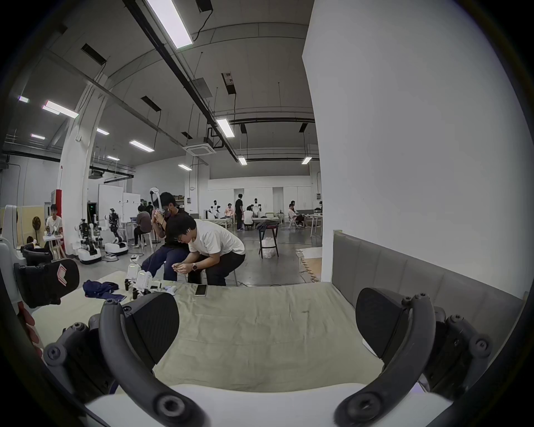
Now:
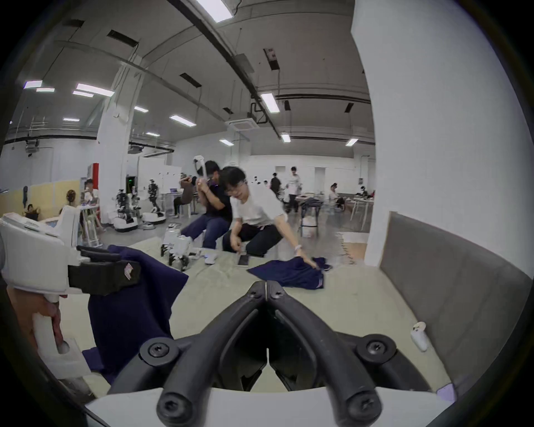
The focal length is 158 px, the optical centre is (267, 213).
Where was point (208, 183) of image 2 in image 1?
[163, 215]
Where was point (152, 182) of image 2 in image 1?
[112, 211]
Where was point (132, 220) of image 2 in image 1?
[95, 251]
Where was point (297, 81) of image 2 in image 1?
[253, 104]
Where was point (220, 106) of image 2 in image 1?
[179, 130]
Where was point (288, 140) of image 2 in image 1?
[245, 163]
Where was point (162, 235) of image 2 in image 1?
[125, 268]
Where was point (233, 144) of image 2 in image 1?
[191, 169]
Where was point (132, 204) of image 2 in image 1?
[94, 234]
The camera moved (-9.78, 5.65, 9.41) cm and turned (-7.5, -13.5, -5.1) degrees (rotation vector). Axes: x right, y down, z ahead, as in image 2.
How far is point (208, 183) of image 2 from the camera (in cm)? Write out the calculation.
In image 1: (163, 215)
Lens distortion: too large to triangulate
Estimated depth ≈ 163.3 cm
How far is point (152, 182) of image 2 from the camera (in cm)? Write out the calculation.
In image 1: (112, 211)
Lens distortion: too large to triangulate
Estimated depth ≈ 341.8 cm
